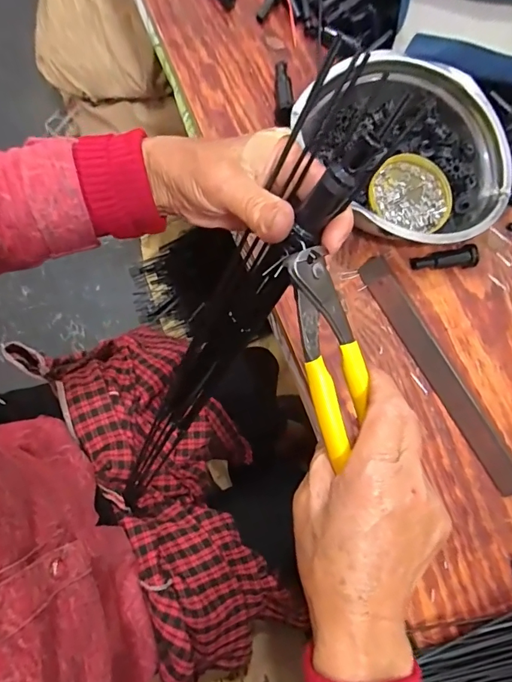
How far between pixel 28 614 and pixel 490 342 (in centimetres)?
46.6

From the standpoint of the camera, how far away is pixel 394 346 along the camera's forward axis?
1.486 ft

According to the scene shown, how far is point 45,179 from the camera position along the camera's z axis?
0.291 m

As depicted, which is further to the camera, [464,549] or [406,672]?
[464,549]

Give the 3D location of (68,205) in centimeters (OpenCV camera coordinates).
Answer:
(-12.8, -9.1, 30.1)

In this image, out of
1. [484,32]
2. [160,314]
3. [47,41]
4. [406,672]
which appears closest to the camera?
[406,672]

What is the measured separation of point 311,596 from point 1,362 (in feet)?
3.788

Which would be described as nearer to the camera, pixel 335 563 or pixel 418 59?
pixel 335 563

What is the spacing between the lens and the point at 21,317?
3.799ft

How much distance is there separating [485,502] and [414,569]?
245 millimetres

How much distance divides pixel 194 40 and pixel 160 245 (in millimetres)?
761

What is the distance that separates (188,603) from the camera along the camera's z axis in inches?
18.67

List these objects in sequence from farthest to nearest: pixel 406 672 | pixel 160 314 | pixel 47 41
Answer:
pixel 160 314 → pixel 47 41 → pixel 406 672

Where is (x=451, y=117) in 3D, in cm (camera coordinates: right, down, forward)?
(21.5, -24.6, 49.9)

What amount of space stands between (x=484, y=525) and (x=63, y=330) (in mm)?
1073

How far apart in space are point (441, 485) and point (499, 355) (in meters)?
0.151

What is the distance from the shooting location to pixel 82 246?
1.127ft

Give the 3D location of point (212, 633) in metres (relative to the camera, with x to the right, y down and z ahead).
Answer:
(-0.050, 0.334, 0.490)

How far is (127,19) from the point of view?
78.7 centimetres

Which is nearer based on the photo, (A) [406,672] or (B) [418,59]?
(A) [406,672]

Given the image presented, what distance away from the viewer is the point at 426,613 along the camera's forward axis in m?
0.399

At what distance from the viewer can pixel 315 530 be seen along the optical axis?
23.6cm

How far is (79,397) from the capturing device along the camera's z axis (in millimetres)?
514
